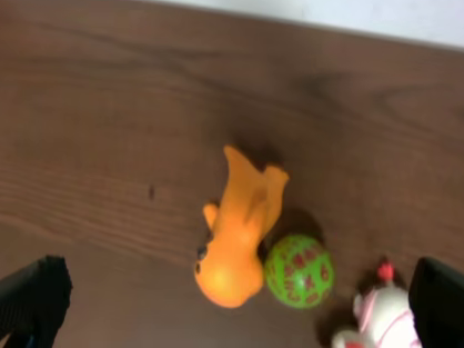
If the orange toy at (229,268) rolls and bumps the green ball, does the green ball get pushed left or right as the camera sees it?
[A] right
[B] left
[A] right
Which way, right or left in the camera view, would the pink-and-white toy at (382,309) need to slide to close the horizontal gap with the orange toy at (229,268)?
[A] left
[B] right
[A] left
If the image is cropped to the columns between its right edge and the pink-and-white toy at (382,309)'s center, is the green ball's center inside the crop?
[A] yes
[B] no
[B] no
